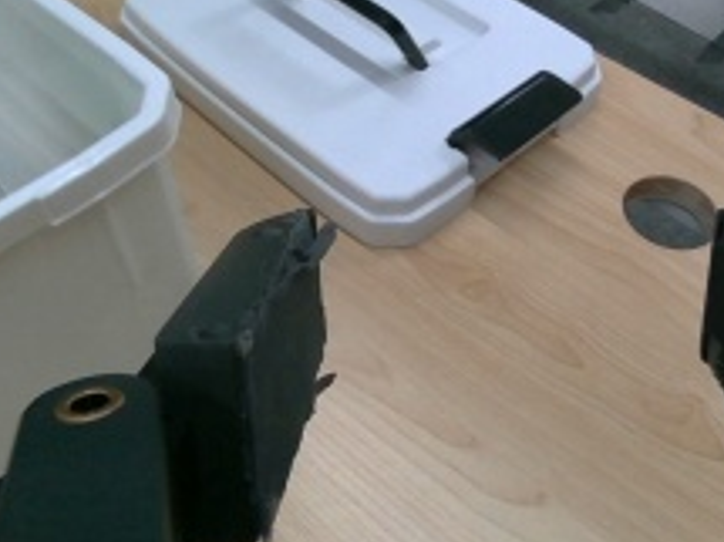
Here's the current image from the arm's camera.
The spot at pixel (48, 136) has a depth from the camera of 328 mm.
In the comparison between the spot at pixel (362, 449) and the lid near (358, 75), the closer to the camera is the spot at pixel (362, 449).
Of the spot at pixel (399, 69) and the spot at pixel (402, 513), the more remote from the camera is the spot at pixel (399, 69).
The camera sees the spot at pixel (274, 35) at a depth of 397 mm.
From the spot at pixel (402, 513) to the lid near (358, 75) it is 217 mm.
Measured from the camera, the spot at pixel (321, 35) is 396 mm away.
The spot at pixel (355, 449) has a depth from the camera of 289 mm.
